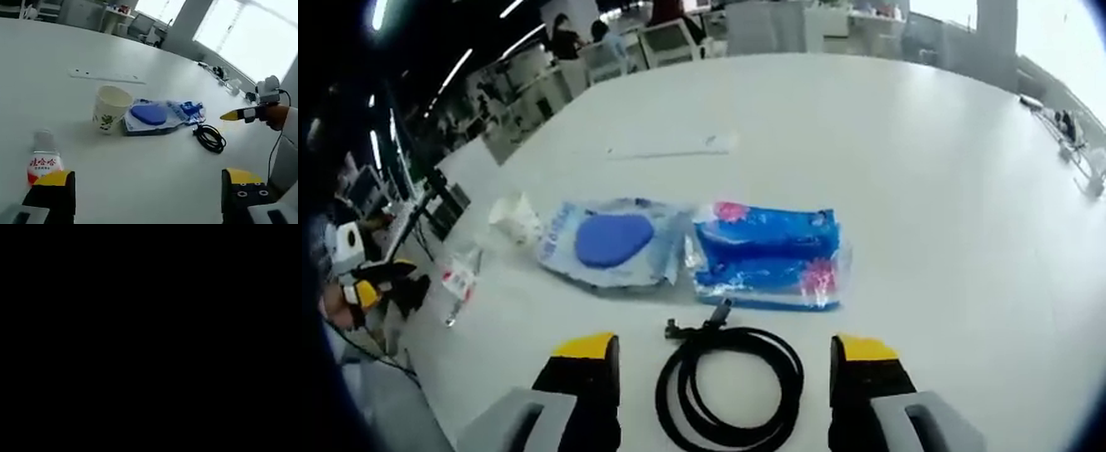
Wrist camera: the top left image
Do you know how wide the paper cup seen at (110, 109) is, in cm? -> 5.9
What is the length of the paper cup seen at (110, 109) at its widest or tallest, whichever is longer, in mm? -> 87
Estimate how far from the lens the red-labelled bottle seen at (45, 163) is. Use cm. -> 16.0
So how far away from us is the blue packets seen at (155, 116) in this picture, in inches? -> 17.1
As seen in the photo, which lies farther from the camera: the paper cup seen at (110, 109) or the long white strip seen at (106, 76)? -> long white strip
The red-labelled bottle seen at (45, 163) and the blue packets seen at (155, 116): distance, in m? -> 0.312
